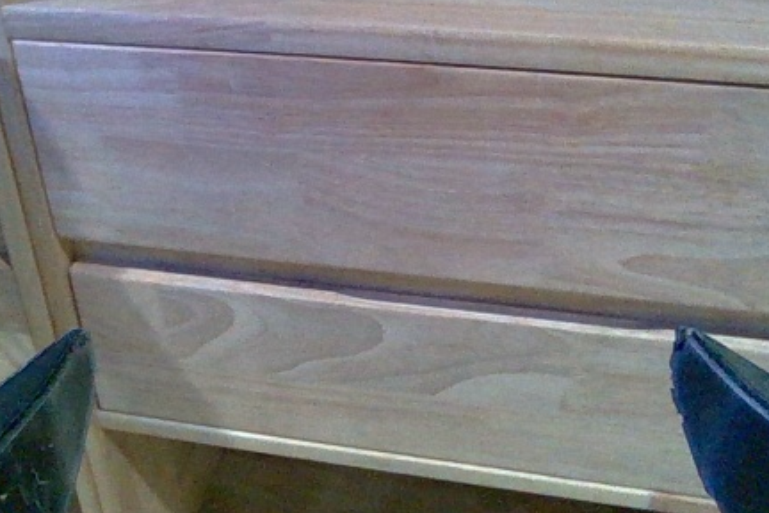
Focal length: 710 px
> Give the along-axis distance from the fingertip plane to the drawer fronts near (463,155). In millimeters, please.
approximately 255mm
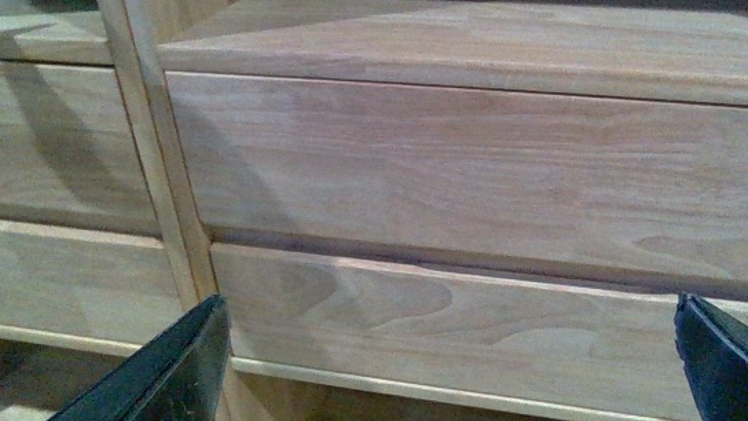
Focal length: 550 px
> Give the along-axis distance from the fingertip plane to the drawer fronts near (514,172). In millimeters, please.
approximately 255mm
